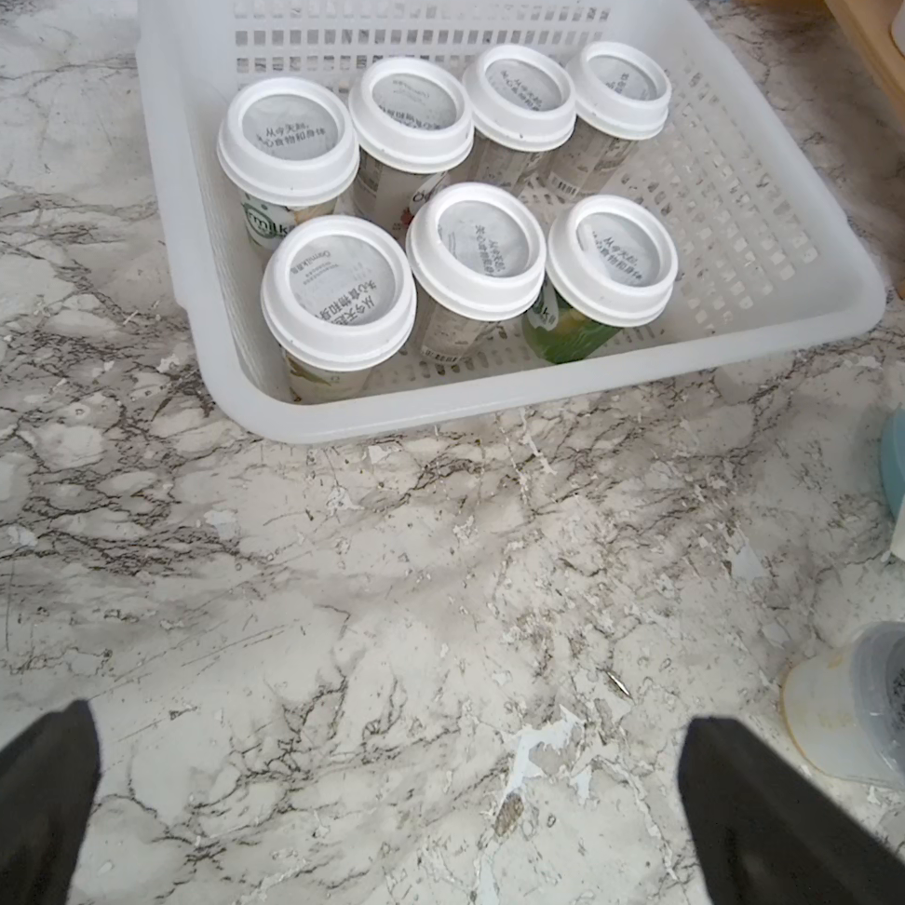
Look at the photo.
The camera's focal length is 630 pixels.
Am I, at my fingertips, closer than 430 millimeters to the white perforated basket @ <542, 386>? Yes.
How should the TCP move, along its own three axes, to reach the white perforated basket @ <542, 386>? Right 64 millimeters, then down 25 millimeters, then forward 163 millimeters.
